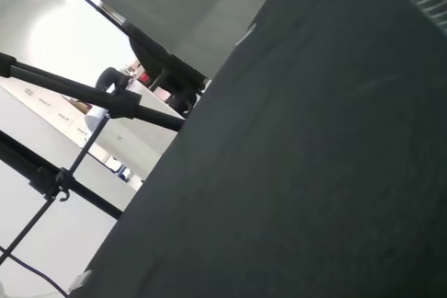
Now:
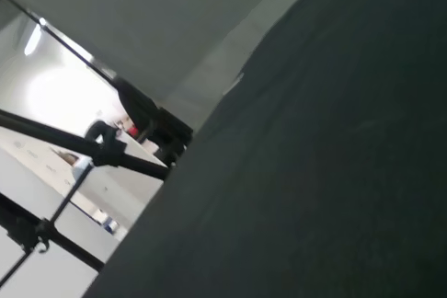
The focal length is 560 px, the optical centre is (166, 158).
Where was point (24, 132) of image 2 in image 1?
[42, 85]
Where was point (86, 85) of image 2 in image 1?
[96, 31]
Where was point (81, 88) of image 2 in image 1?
[90, 33]
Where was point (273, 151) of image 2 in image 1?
[283, 106]
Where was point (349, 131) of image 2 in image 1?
[353, 90]
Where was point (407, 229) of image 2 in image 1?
[396, 183]
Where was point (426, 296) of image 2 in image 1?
[406, 240]
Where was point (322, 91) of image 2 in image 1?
[330, 49]
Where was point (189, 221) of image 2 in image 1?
[203, 171]
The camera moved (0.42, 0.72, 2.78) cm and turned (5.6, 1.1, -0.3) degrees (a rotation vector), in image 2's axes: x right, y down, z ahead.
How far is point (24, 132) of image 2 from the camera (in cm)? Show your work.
In image 1: (42, 85)
Lens distortion: small
Without the rotation = (42, 85) rotated by (-5.6, -1.1, 0.3) degrees = (32, 139)
Shift in x = 32 - 24 = 8 px, too small to triangulate
Estimated depth: about 72.6 cm
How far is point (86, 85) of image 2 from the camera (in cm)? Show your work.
In image 1: (96, 31)
Lens distortion: small
Without the rotation = (96, 31) rotated by (-5.6, -1.1, 0.3) degrees = (87, 87)
Shift in y = 87 - 85 = 2 px, too small to triangulate
Estimated depth: about 678.9 cm
